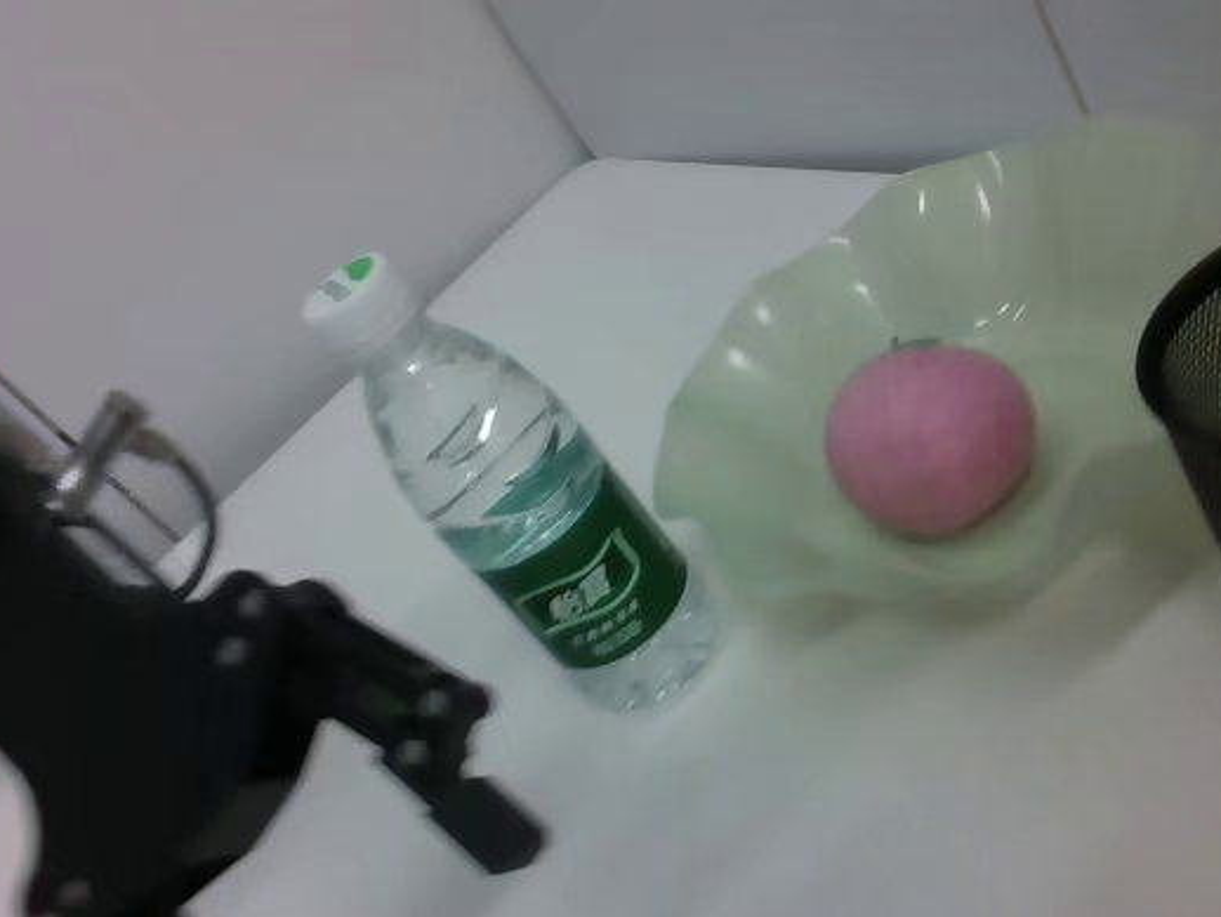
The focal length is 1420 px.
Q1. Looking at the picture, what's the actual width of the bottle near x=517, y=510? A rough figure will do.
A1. 6 cm

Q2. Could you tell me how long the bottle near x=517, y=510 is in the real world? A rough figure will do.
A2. 18 cm

